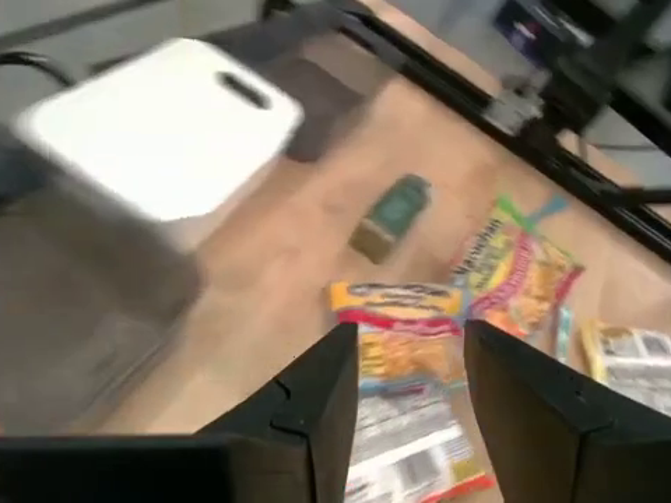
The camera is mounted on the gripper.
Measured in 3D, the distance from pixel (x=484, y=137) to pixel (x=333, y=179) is 293mm.
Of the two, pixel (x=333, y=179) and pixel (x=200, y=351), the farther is pixel (x=333, y=179).
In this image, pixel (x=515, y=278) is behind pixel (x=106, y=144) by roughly 101mm.
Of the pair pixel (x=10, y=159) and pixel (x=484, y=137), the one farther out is pixel (x=484, y=137).
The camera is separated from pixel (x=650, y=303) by 586mm.
